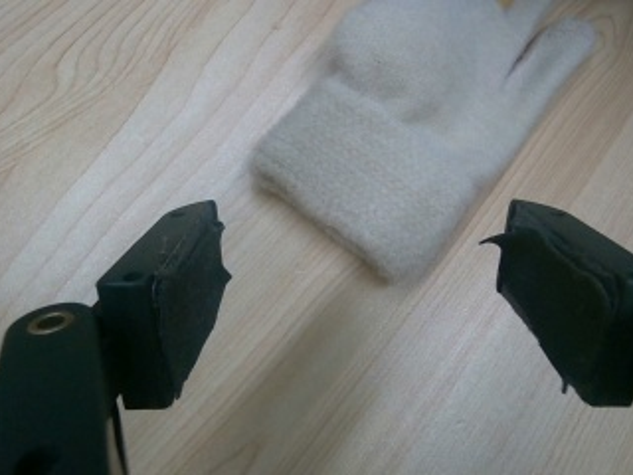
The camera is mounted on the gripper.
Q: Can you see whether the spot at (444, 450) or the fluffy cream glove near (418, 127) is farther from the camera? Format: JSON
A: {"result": "fluffy cream glove near (418, 127)"}
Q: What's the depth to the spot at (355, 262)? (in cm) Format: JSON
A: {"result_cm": 16.4}
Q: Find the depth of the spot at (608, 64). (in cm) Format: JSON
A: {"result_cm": 20.8}
